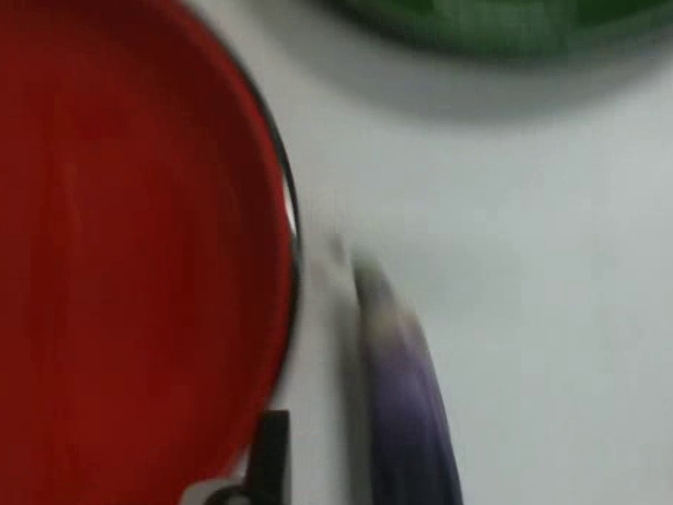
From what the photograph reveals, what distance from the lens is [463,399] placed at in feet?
1.035

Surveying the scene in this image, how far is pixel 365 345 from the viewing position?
0.294 metres

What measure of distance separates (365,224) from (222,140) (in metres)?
0.061

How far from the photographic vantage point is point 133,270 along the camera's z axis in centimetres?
32.5

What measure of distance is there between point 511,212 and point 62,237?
16.7 cm

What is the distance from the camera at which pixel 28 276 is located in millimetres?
327

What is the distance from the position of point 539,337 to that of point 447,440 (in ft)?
0.202

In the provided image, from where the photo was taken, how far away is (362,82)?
1.118 ft

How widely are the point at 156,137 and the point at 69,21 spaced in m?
0.053

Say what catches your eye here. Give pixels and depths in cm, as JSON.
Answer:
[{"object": "eggplant", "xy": [408, 397], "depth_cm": 28.2}, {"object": "red plate", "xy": [57, 297], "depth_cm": 32.5}]

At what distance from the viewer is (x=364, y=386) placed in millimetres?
316

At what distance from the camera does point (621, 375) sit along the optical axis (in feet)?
1.033

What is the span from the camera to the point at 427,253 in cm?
32.7

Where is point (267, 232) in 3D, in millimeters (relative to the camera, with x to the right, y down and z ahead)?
(-24, -7, 309)

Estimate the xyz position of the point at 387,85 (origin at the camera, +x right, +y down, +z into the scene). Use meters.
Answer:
(0.020, -0.064, 0.340)

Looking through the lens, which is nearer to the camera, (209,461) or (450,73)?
(209,461)
